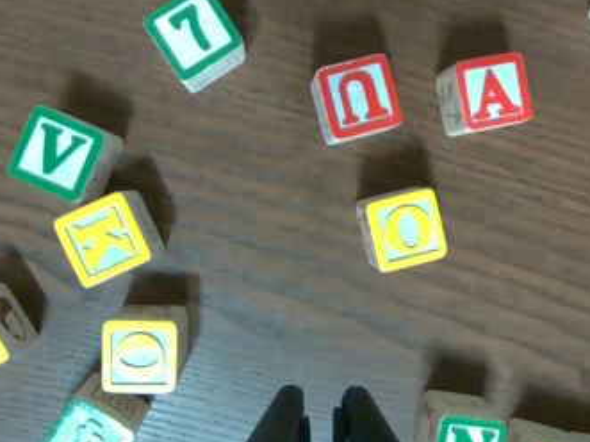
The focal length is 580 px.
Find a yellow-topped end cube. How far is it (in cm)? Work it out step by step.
Pixel: (145, 332)
Edge pixels: (144, 307), (144, 392)
Span in pixels = 392 - 307 = 85 px
Real span ~ 3.4 cm
Depth = focal length * real span / span in pixels = 580 * 3.4 / 85 = 23.2 cm
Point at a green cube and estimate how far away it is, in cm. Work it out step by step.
Pixel: (66, 154)
Edge pixels: (50, 191), (79, 122)
Span in pixels = sqrt((79 - 50)**2 + (191 - 122)**2) = 75 px
Real span ~ 2.9 cm
Depth = focal length * real span / span in pixels = 580 * 2.9 / 75 = 22.4 cm
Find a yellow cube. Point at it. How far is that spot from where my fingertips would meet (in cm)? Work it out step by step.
Where the fingertips would meet: pixel (311, 419), depth ~ 9.5 cm
Yellow cube: pixel (403, 230), depth ~ 24.0 cm
Forward = object depth - fingertip depth = 24.0 - 9.5 = 14.5 cm
Right of the fingertips ~ 3.6 cm
Down from the fingertips ~ -2.7 cm
Straight-line distance = sqrt(forward**2 + right**2 + down**2) = sqrt(14.5**2 + 3.6**2 + (-2.7)**2) = 15.2 cm
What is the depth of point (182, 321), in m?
0.25
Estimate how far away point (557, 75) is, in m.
0.27
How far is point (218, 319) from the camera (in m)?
0.27
